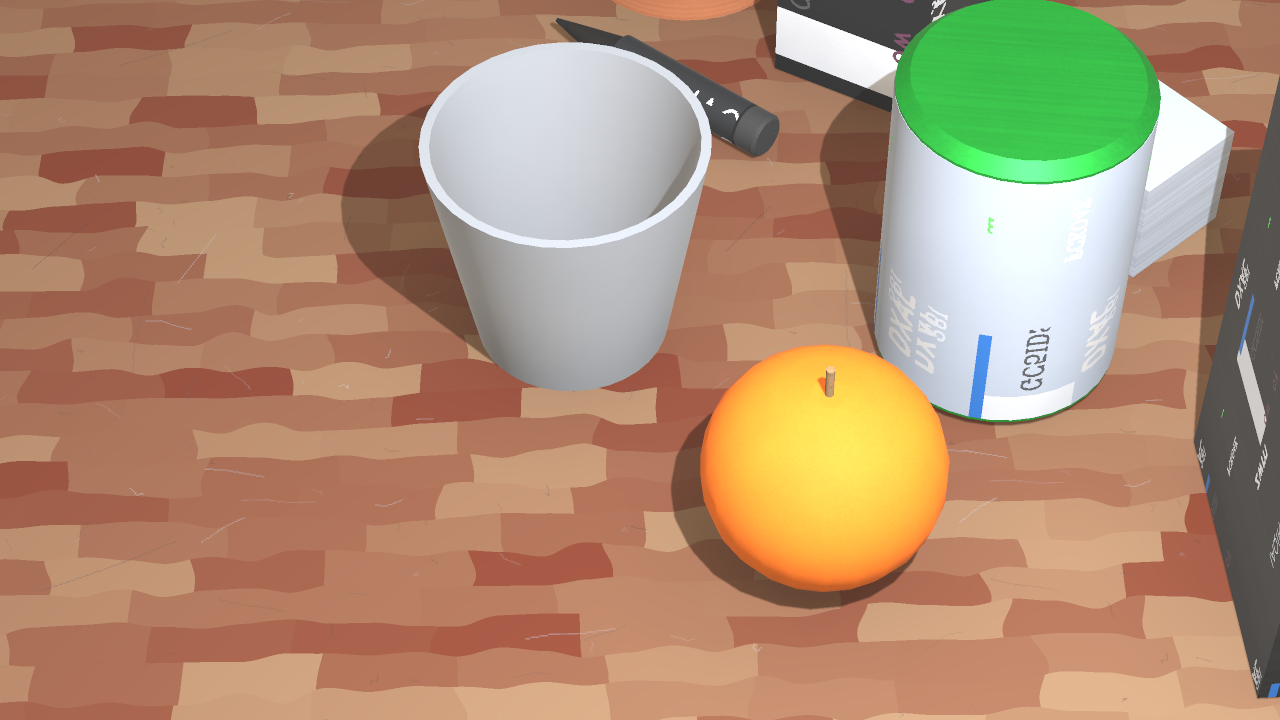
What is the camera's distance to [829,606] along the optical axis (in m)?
0.754

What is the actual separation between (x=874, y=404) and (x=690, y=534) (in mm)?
80

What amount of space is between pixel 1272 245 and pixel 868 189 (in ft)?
0.637

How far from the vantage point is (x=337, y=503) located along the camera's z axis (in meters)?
0.781

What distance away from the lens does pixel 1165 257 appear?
2.763 ft

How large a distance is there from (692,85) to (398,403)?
0.506 ft

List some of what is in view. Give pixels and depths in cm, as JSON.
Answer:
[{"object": "can", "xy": [1012, 206], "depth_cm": 72.4}]

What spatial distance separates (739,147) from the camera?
87.1 centimetres

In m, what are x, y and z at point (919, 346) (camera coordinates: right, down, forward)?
(0.083, -0.004, 0.784)

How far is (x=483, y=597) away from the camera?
0.758m

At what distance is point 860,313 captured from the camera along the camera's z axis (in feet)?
2.716

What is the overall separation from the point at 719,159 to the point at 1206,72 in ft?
0.560

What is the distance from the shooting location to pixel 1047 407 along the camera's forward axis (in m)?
0.791

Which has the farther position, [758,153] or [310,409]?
[758,153]

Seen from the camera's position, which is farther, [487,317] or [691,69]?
[691,69]

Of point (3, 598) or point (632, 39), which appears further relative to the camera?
point (632, 39)

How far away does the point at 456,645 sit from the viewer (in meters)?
0.747

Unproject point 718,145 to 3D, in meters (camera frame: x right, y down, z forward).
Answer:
(0.026, -0.071, 0.877)
